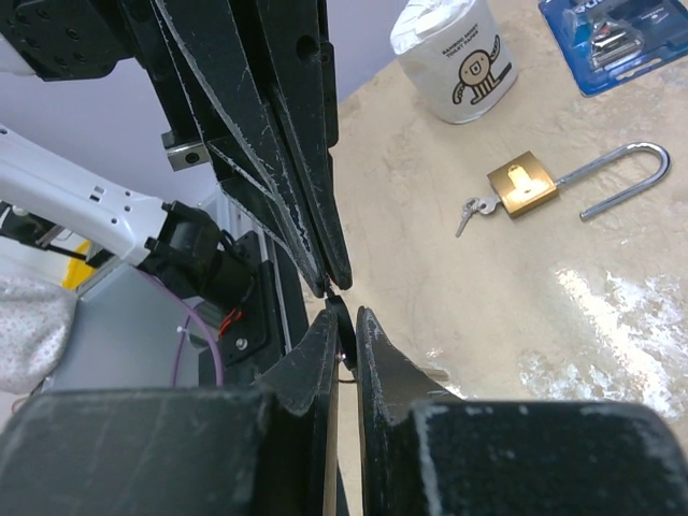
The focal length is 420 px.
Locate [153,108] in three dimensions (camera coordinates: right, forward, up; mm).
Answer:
(-310, 653, 244)

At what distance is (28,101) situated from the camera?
23.60 inches

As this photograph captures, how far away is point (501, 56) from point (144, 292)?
649mm

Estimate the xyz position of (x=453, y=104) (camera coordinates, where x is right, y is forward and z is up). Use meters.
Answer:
(0.112, 0.470, 0.178)

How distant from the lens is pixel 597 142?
378 millimetres

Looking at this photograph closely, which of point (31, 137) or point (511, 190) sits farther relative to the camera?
point (31, 137)

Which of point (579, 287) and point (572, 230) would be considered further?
point (572, 230)

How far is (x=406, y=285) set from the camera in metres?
0.42

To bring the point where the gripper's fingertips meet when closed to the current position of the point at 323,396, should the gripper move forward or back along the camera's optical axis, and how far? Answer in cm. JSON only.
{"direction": "back", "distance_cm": 7.6}

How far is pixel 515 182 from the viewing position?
0.39 metres

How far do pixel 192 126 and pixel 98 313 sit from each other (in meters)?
0.76

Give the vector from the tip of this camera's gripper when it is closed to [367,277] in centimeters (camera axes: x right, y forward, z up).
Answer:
(1.7, 30.8, 0.4)

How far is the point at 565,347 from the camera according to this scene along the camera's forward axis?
1.019 ft

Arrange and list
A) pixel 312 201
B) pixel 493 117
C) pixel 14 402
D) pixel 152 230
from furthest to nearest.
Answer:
pixel 14 402
pixel 493 117
pixel 152 230
pixel 312 201

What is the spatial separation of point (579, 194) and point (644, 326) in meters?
0.13

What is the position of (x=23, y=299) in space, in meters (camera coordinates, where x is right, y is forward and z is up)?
(-0.606, 0.768, -0.064)

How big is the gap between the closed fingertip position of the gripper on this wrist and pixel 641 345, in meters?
0.24

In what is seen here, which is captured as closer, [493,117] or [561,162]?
[561,162]

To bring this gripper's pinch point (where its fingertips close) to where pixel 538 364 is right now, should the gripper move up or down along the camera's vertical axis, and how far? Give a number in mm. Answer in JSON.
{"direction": "down", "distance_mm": 57}

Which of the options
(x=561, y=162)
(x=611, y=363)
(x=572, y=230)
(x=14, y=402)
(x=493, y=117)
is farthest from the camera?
(x=14, y=402)

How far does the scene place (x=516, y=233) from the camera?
0.38m

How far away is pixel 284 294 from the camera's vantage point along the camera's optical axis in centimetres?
52.2

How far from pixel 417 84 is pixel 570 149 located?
0.580 ft

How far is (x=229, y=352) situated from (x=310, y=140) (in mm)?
418

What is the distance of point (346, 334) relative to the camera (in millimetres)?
118

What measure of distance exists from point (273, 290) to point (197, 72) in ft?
1.37

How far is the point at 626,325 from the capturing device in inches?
11.60
